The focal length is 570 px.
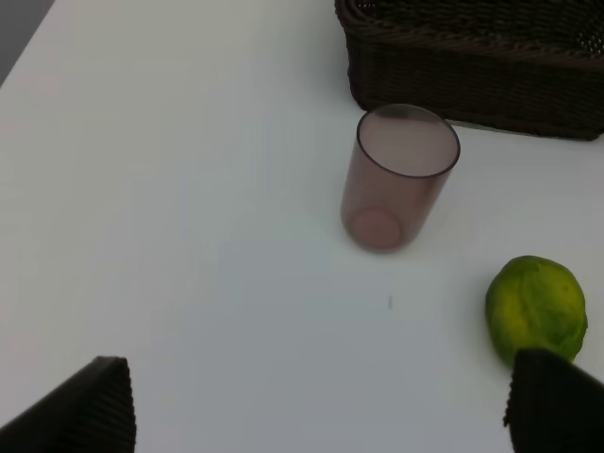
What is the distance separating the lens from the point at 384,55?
1.521ft

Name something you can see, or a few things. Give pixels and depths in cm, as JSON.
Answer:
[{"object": "mauve cup", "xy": [396, 178], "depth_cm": 35.5}, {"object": "green-yellow fruit", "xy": [536, 308], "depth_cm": 36.0}]

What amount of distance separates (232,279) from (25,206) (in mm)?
164

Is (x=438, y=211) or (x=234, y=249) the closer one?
(x=234, y=249)

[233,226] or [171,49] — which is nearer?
[233,226]

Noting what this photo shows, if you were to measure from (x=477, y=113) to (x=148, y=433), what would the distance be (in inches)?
14.72

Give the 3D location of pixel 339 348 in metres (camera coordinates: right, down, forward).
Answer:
(0.021, 0.079, 0.385)

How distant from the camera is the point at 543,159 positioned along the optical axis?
1.692ft

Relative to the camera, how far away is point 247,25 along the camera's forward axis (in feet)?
1.904

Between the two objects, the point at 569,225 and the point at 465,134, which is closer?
the point at 569,225

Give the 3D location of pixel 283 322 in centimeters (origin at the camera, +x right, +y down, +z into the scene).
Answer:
(-1.6, 6.3, 39.3)

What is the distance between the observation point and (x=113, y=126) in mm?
482

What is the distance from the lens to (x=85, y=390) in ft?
0.331

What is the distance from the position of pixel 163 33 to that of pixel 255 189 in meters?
0.210

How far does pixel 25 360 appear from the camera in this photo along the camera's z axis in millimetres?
359

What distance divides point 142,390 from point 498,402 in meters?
0.227

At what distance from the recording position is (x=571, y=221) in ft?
1.560

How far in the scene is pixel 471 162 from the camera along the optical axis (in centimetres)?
50.4
